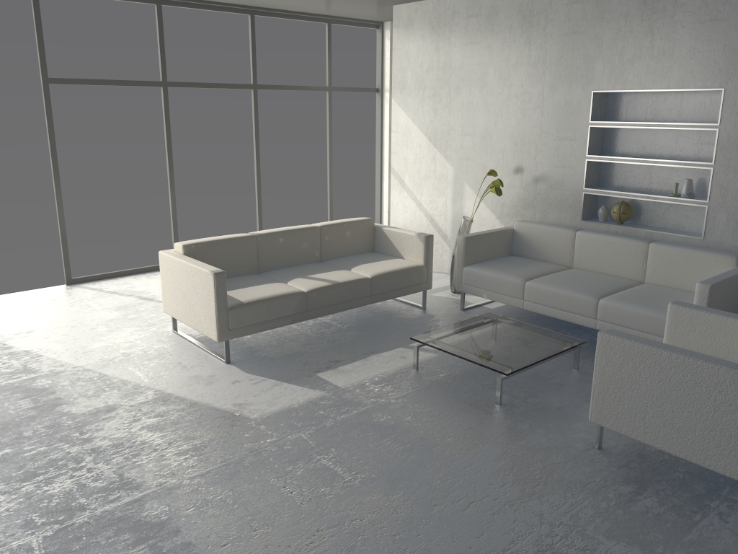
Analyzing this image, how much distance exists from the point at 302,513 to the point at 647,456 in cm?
160

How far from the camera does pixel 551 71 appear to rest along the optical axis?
5.01 metres

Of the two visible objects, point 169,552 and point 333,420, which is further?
point 333,420

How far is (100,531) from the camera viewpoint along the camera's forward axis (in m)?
2.39

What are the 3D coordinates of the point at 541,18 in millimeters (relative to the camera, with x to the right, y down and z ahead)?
(1351, -2022, 5002)

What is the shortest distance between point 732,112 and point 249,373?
3459 mm

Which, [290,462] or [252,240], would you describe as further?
[252,240]

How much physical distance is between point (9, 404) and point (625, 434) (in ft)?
10.2

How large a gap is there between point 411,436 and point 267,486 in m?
0.77

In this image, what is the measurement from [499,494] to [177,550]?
4.19 feet

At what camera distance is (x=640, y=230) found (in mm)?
4678

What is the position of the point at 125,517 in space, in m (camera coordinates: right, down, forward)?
(-0.95, 0.93, 2.48)

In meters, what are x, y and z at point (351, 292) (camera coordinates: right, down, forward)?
(-0.12, 0.11, 4.49)

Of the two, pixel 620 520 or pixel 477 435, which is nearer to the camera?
pixel 620 520

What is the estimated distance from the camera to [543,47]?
16.5 feet

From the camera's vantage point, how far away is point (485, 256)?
5.07m

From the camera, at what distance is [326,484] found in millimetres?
2700

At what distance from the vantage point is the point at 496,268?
15.7 ft

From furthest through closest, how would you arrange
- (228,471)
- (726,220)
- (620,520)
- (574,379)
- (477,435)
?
(726,220) > (574,379) > (477,435) > (228,471) > (620,520)

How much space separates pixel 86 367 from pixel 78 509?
1.54 m

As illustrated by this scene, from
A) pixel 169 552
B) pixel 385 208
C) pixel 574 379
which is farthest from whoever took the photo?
pixel 385 208

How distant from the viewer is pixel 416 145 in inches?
246

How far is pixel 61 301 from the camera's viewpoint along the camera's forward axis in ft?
17.2
